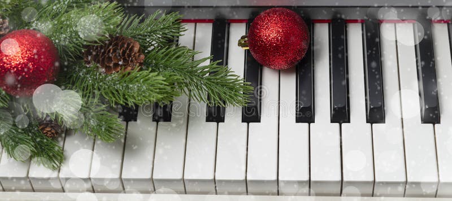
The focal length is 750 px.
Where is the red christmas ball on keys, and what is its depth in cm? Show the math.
Location: (277, 38)
Opposite edges: (239, 43), (308, 34)
Apparent size = √((308 - 239)² + (43 - 34)²) = 70 px
Real size ≈ 5.3 cm
Distance = focal length × real size / apparent size = 750 × 5.3 / 70 = 56.8 cm
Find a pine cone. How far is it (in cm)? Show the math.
Location: (115, 55)
Opposite edges: (83, 56), (143, 54)
Apparent size = √((143 - 83)² + (56 - 54)²) = 60 px
Real size ≈ 4.2 cm
Distance = focal length × real size / apparent size = 750 × 4.2 / 60 = 52.5 cm
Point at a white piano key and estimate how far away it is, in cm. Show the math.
Location: (412, 121)
Opposite edges: (402, 23), (424, 196)
Apparent size = √((424 - 402)² + (196 - 23)²) = 174 px
Real size ≈ 13.4 cm
Distance = focal length × real size / apparent size = 750 × 13.4 / 174 = 57.8 cm
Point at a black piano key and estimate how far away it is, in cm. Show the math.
Location: (426, 74)
Opposite edges: (423, 18), (431, 123)
Apparent size = √((431 - 423)² + (123 - 18)²) = 105 px
Real size ≈ 8.3 cm
Distance = focal length × real size / apparent size = 750 × 8.3 / 105 = 59.3 cm
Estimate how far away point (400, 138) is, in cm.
57.3
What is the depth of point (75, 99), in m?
0.504
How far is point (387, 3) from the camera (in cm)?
59.3
